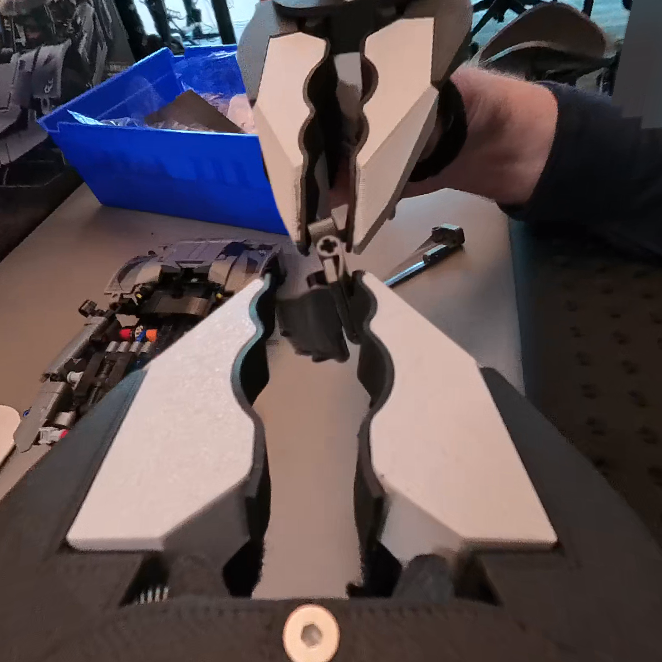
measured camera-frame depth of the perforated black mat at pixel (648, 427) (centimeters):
23.2
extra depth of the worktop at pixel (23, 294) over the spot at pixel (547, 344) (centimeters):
14.4
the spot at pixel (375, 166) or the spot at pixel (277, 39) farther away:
spot at pixel (277, 39)
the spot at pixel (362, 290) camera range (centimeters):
12.4
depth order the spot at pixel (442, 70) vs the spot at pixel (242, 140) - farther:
spot at pixel (242, 140)
